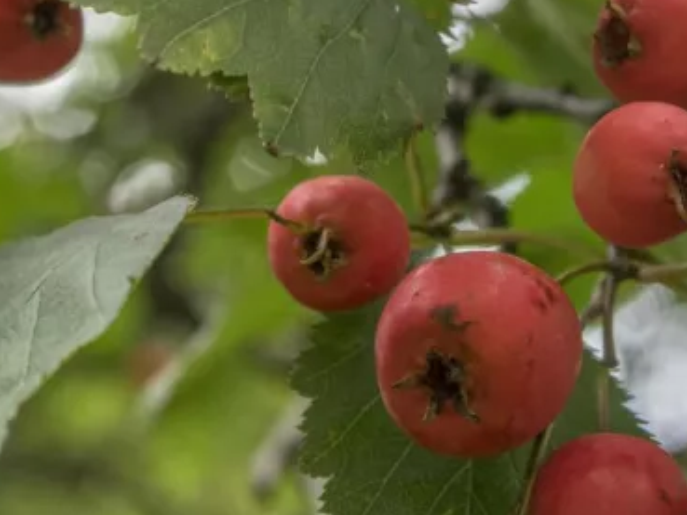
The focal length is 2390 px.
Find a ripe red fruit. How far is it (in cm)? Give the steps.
Pixel: (477, 354)
Endpoints: (403, 430), (548, 277)
Apparent size = √((548 - 403)² + (430 - 277)²) = 211 px
Physical size ≈ 1.5 cm
Depth = focal length × physical size / apparent size = 2390 × 1.5 / 211 = 17.0 cm
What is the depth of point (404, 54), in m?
0.19
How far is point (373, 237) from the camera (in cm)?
18.6
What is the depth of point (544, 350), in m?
0.17
